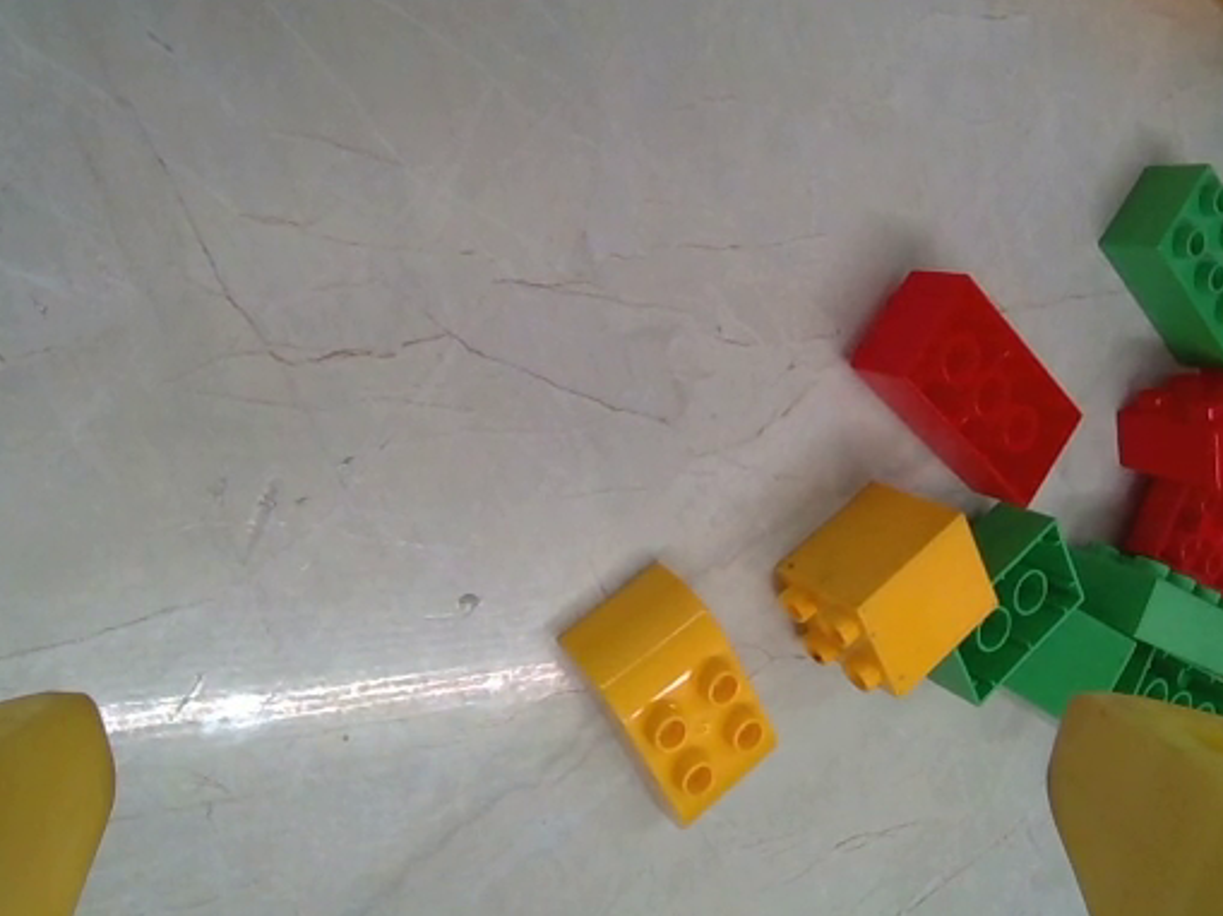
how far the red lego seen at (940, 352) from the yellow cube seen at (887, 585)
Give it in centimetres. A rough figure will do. about 6 centimetres
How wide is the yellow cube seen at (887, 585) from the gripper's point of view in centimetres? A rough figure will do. about 5 centimetres
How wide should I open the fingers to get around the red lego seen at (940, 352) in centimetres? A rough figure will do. about 4 centimetres
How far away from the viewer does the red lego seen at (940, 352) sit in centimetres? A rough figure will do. about 23 centimetres
